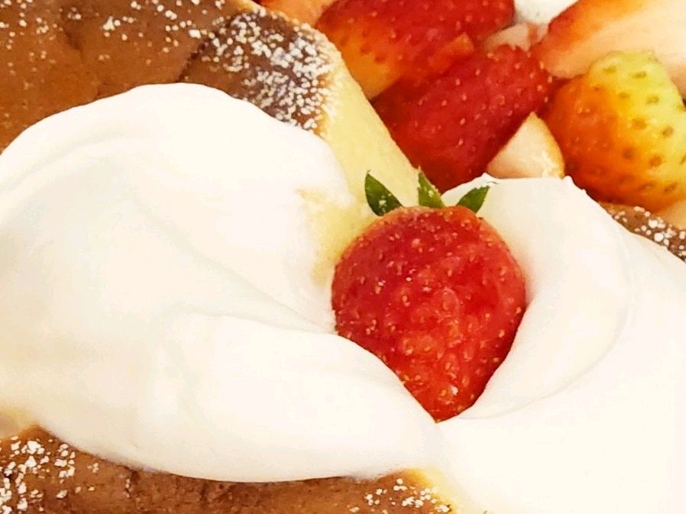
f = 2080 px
the strawberry with green leaf seen at (432,295) how wide
Give it in centimeters. Roughly 3.2 cm.
